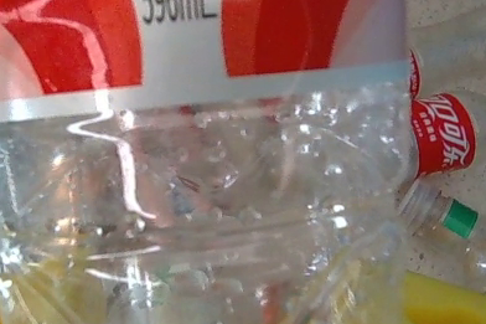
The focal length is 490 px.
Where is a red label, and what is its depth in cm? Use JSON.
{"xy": [443, 128], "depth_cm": 35.9}
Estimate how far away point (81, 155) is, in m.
0.065
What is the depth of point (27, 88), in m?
0.064
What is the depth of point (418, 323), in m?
0.069
